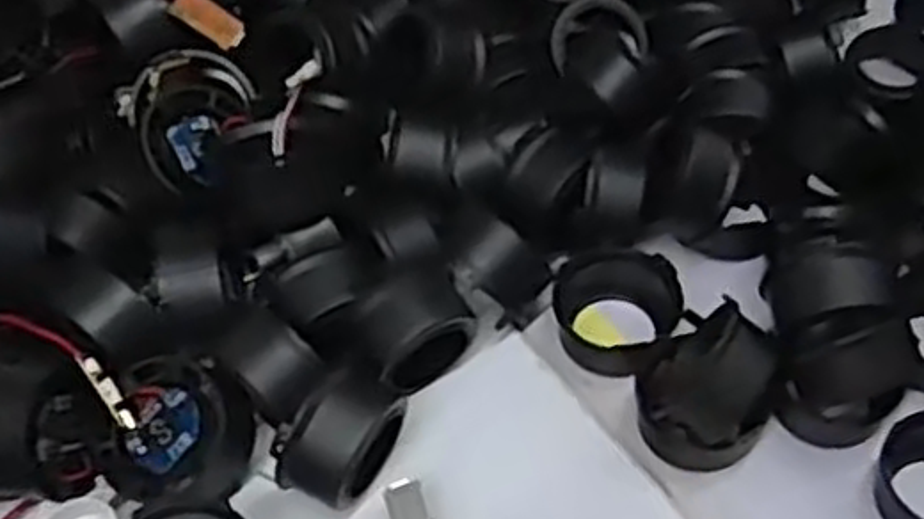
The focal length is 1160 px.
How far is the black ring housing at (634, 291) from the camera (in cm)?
49.7
